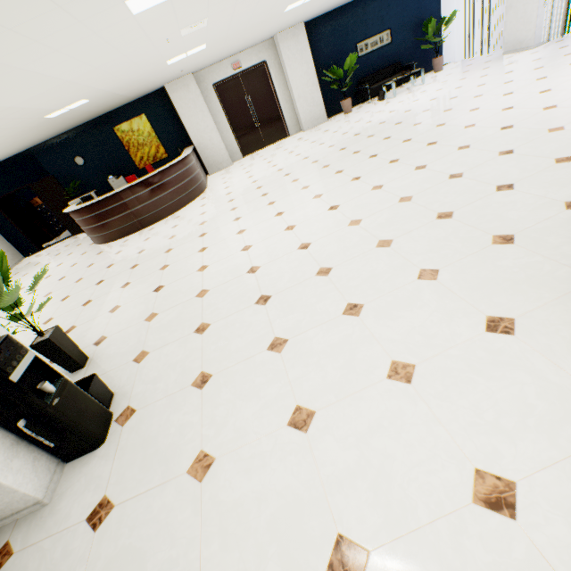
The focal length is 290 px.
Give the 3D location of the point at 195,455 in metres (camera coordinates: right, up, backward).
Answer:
(-0.63, -1.20, -2.01)

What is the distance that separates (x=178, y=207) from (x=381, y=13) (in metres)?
9.92

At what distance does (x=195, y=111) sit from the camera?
387 inches

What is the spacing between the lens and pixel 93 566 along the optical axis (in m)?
1.69

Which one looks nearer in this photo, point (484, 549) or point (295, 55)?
point (484, 549)

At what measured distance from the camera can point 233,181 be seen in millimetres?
8547

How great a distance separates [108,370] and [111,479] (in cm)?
139

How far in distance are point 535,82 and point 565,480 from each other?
7.61m

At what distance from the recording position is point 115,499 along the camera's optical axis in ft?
6.46

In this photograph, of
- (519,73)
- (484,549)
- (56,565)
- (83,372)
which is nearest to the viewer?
(484,549)

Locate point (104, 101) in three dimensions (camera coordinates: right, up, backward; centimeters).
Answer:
(-478, 487, -755)

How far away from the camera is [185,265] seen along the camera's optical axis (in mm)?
4793

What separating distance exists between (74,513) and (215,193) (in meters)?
7.52

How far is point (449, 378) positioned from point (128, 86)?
9138 mm

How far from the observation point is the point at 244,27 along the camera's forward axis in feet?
21.1

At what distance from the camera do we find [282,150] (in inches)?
379

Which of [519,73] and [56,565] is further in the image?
[519,73]

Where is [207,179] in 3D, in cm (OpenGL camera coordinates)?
(-282, 382, -1033)

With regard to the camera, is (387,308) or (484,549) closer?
(484,549)

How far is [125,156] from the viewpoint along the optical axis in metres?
10.3

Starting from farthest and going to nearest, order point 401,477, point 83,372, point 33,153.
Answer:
point 33,153 > point 83,372 > point 401,477

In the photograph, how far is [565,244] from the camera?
7.54ft

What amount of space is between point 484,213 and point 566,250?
2.90 ft
